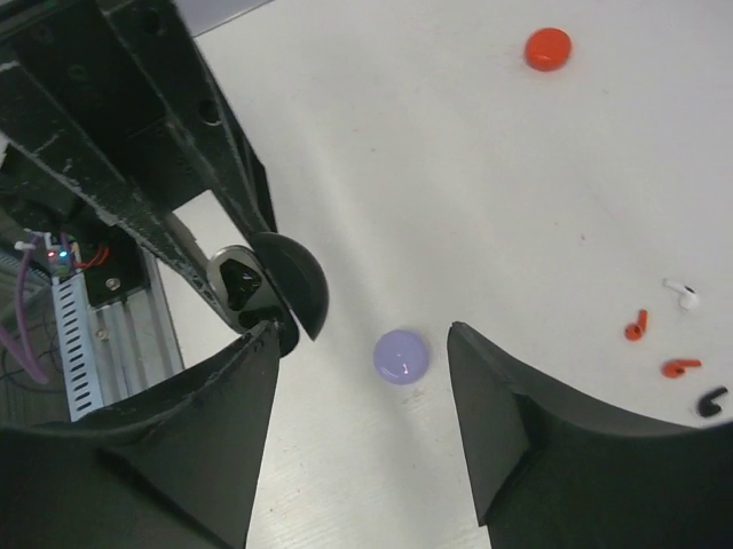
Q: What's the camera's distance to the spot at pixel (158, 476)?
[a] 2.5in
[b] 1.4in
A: a
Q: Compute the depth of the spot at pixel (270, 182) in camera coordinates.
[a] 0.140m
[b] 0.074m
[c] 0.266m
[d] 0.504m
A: d
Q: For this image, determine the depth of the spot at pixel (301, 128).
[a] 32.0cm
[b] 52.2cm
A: b
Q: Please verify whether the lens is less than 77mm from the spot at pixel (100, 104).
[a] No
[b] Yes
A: a
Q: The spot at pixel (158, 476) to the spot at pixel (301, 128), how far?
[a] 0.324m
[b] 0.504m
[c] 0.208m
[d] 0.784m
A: b
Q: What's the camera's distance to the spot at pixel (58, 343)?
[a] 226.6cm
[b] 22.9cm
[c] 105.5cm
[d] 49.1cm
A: d
